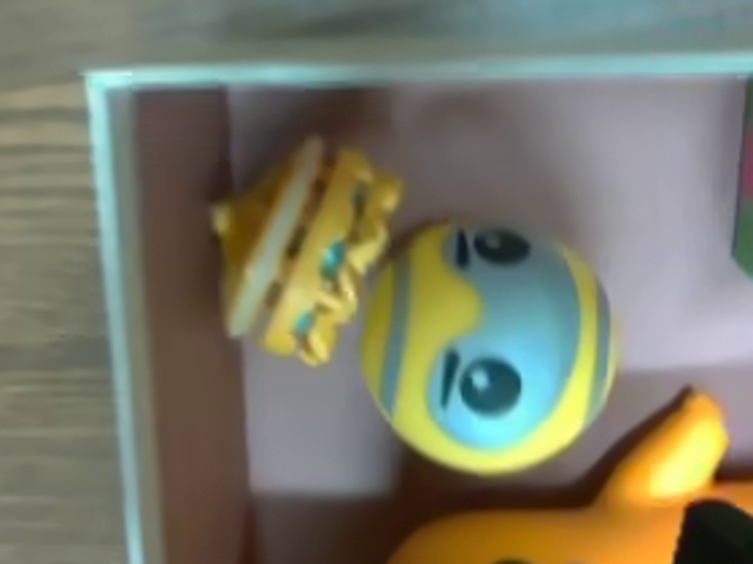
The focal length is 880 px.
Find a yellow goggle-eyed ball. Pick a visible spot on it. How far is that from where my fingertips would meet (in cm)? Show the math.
Where the fingertips would meet: pixel (299, 529), depth ≈ 9.5 cm
Yellow goggle-eyed ball: pixel (487, 360), depth ≈ 17.8 cm
Forward = object depth − fingertip depth = 17.8 − 9.5 = 8.3 cm
Right of the fingertips ≈ 3.7 cm
Down from the fingertips ≈ -0.5 cm
Distance = √(forward² + right² + down²) = √(8.3² + 3.7² + (-0.5)²) = 9.1 cm
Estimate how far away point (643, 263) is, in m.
0.227
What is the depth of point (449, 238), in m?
0.185
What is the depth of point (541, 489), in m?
0.246
